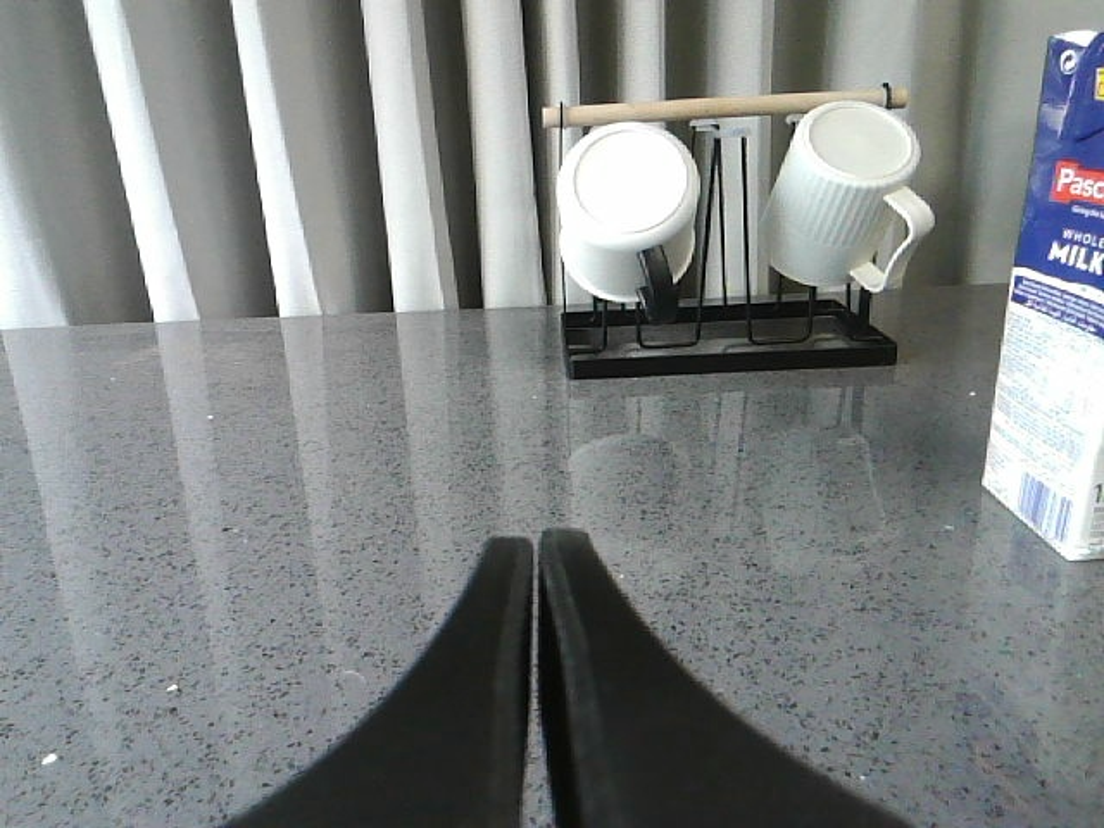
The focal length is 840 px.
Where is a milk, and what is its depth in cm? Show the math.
Pixel: (1056, 294)
Edge pixels: (1042, 73), (1042, 537)
Apparent span = 537 - 73 = 464 px
Real span ~ 19.2 cm
Distance from the camera = focal length * real span / apparent span = 840 * 19.2 / 464 = 34.8 cm
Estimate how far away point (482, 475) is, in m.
0.441
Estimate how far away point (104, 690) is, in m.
0.298
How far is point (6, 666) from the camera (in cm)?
31.3
